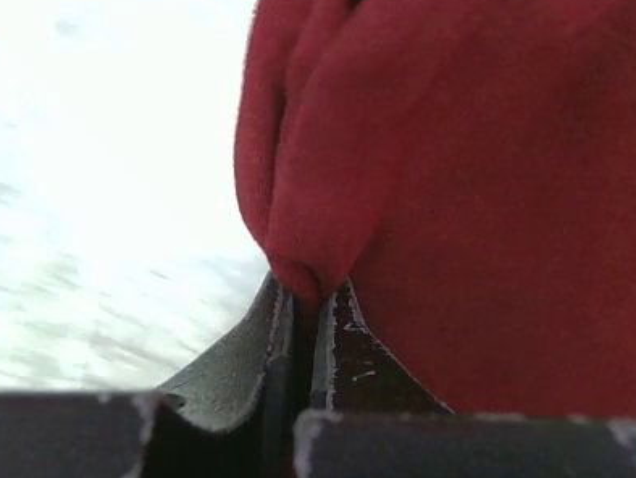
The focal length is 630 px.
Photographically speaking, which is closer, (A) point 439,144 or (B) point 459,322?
(A) point 439,144

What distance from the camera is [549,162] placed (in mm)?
148

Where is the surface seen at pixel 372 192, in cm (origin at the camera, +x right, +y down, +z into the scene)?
(1.2, -1.0, 14.1)

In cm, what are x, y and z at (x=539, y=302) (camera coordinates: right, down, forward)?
(5.8, 1.7, 16.3)

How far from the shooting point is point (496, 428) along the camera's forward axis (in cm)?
3.3

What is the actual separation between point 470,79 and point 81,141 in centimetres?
10.1

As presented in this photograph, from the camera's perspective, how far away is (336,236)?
0.139m

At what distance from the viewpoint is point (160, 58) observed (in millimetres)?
158

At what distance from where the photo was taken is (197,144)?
0.164 m

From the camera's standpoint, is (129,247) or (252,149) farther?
(129,247)

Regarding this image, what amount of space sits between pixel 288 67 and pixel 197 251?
6.0cm

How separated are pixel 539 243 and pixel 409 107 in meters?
0.051

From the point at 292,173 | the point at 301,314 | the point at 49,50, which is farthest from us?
the point at 49,50

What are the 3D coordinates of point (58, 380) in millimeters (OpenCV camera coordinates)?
(-77, 42, 192)

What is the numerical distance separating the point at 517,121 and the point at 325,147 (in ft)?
0.148

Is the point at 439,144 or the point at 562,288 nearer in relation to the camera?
the point at 439,144

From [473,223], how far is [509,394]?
2.11 inches

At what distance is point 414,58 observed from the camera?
129 mm

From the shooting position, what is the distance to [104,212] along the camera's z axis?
0.567ft

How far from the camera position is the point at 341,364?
9.2cm

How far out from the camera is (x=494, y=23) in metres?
0.129

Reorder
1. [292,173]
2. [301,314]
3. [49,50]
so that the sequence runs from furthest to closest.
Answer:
[49,50], [292,173], [301,314]

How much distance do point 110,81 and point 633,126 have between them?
12.9 centimetres
